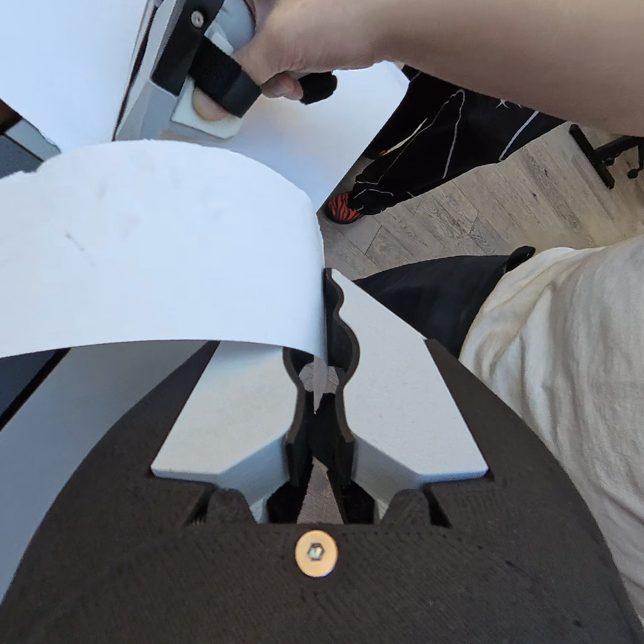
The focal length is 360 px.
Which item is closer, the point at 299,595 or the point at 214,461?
the point at 299,595

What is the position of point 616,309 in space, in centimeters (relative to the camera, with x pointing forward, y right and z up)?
(25.7, 21.8, 1.1)

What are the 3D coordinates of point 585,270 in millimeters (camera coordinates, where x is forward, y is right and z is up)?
(300, 228, 45)

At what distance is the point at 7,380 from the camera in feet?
0.625

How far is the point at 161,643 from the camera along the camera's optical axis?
4.5 centimetres

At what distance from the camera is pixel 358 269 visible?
1.375 metres

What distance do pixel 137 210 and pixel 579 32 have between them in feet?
0.716

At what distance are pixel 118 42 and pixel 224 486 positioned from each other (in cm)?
29.3

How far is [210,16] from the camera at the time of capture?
0.161m

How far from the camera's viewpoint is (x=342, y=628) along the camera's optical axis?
0.045 m

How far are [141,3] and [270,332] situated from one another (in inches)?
11.25

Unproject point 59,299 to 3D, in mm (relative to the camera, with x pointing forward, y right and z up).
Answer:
(77, -56, 5)

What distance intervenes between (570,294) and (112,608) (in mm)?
352

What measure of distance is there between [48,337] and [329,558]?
7.0 centimetres

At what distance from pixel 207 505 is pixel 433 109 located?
45.74 inches

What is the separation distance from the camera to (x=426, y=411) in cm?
7.6

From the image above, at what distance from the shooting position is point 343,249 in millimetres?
1348

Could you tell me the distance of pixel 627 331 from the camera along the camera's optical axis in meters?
0.245

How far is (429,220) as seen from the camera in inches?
62.53
